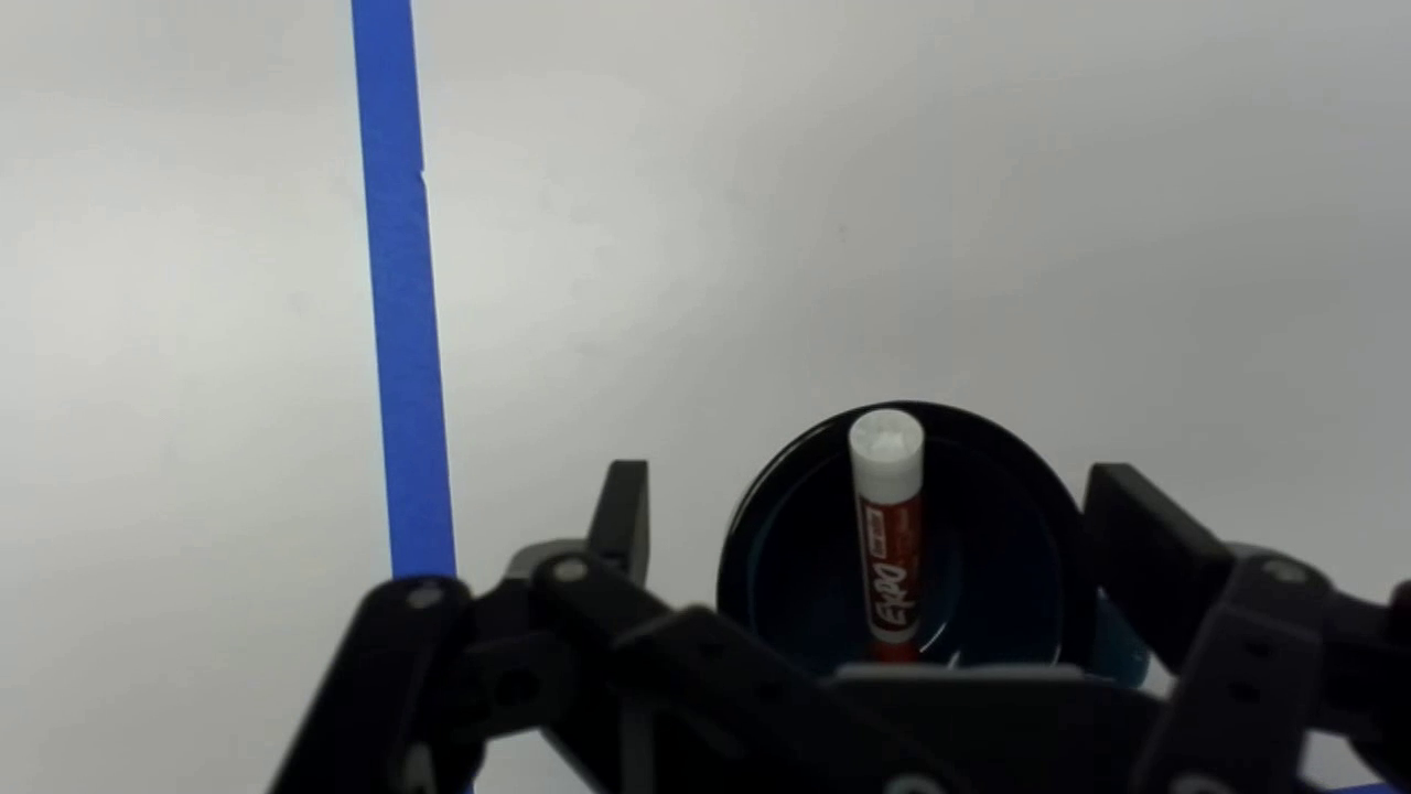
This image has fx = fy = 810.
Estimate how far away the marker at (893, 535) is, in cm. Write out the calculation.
True size ≈ 1.7 cm
Edge pixels: (859, 535), (921, 535)
Size in the image = 921 - 859 = 62 px
Depth = focal length × true size / size in the image = 810 × 1.7 / 62 = 22.2 cm
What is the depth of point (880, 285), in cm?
31.7
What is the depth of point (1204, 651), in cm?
9.1
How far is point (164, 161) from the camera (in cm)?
31.6
